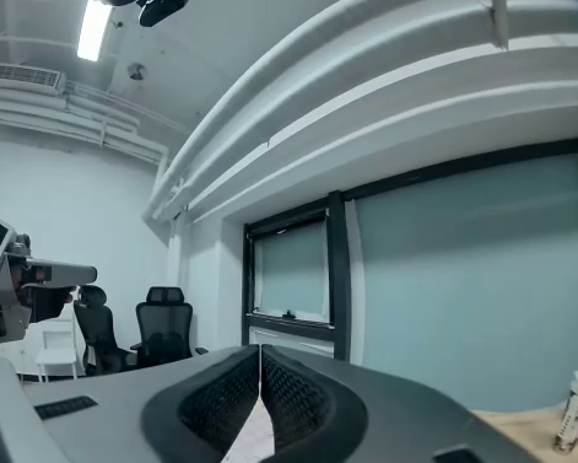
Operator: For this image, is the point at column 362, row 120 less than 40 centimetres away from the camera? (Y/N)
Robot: N.
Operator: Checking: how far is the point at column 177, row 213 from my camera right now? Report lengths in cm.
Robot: The camera is separated from the point at column 177, row 213 by 174 centimetres.
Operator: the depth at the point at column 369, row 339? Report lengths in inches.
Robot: The distance between the lens and the point at column 369, row 339 is 38 inches.
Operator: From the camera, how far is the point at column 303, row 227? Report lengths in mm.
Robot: The point at column 303, row 227 appears at a camera distance of 1431 millimetres.
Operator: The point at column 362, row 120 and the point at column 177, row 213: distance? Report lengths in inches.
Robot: distance from the point at column 362, row 120 to the point at column 177, row 213 is roughly 71 inches
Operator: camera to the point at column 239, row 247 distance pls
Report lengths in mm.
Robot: The range from the camera to the point at column 239, row 247 is 1670 millimetres.
